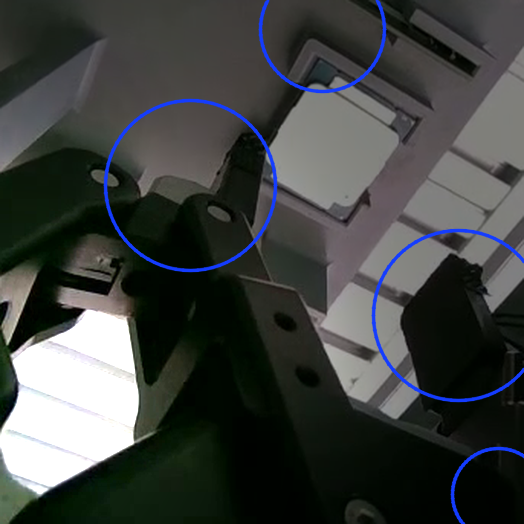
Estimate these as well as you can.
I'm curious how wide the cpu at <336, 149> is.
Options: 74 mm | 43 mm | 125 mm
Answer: 43 mm
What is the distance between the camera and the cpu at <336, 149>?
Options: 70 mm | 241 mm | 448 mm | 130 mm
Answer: 241 mm
